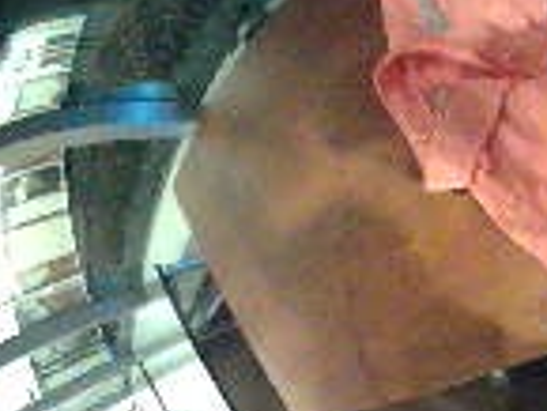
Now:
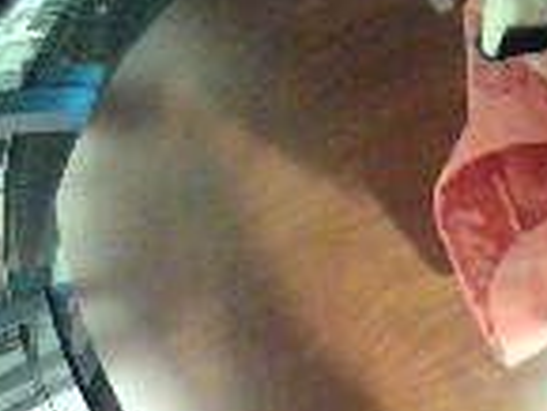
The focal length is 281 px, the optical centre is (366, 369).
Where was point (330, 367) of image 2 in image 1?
[431, 248]
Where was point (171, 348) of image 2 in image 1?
[309, 266]
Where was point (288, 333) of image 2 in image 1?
[403, 231]
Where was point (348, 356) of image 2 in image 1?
[443, 238]
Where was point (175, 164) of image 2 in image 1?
[310, 139]
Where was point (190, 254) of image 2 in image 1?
[329, 194]
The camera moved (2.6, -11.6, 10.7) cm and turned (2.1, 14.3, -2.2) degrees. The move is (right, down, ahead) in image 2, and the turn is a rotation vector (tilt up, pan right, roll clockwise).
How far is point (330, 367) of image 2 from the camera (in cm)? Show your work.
Same point in image 1: (431, 248)
Lens distortion: too large to triangulate
Depth by eye ≈ 18.9 cm
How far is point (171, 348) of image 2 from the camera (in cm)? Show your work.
Same point in image 1: (309, 266)
Lens distortion: too large to triangulate
Depth by eye ≈ 24.5 cm
